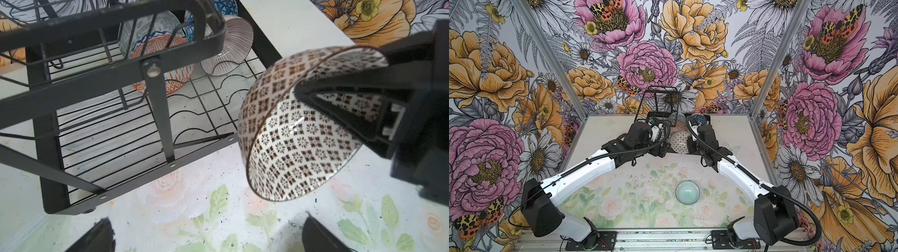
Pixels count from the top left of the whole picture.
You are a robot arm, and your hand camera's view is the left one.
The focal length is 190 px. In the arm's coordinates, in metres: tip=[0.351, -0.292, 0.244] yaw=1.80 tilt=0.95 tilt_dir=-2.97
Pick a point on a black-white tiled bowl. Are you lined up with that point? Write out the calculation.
Black-white tiled bowl: pixel (298, 138)
Going straight down, the gripper lands at: (193, 230)
Gap right in the image ≈ 0.090 m
Gap up in the image ≈ 0.070 m
Image right, in the arm's axes = (cos(yaw), sin(yaw)) = (cos(1.80), sin(1.80)) = (-0.227, 0.974)
Image up, in the arm's axes = (-sin(yaw), cos(yaw)) = (-0.974, -0.227)
Move = gap right * image right + gap up * image up = 0.090 * (-0.227, 0.974) + 0.070 * (-0.974, -0.227) = (-0.089, 0.072) m
New position = tip + move = (0.351, -0.292) + (-0.089, 0.072) = (0.262, -0.220) m
Length of the move = sqrt((-0.089)^2 + 0.072^2) = 0.114 m
Lined up (within 0.02 m)? 0.114 >= 0.02, so no
